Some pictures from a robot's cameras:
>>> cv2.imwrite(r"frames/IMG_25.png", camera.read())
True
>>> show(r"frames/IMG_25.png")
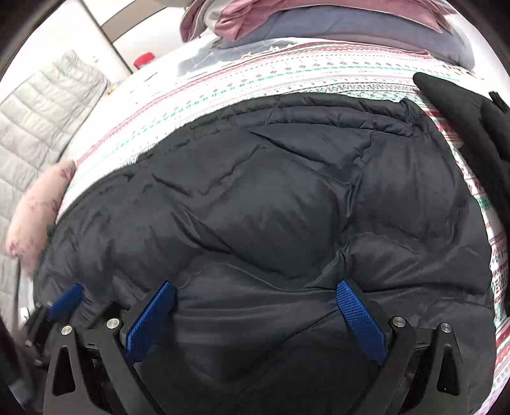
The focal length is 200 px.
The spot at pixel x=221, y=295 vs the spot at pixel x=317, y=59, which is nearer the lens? The spot at pixel x=221, y=295.
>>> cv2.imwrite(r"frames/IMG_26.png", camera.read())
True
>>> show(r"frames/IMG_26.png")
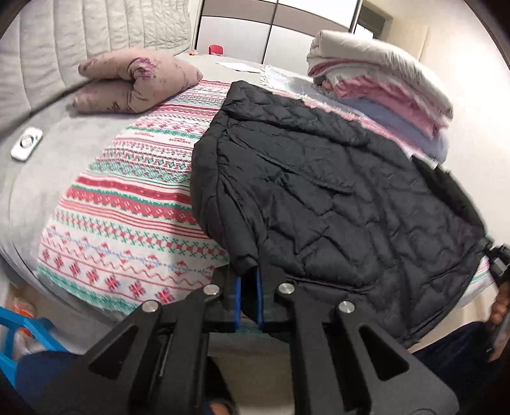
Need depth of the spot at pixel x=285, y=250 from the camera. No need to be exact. About 16cm.
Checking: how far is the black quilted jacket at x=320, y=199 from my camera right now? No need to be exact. About 23cm.
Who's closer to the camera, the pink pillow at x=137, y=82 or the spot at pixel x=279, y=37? The pink pillow at x=137, y=82.
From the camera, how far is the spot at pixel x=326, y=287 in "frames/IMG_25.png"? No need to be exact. About 11cm.
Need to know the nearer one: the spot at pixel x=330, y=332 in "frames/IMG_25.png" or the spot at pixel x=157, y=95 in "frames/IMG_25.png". The spot at pixel x=330, y=332 in "frames/IMG_25.png".
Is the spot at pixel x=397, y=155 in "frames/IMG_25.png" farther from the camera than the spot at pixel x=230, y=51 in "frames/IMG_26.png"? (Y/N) N.
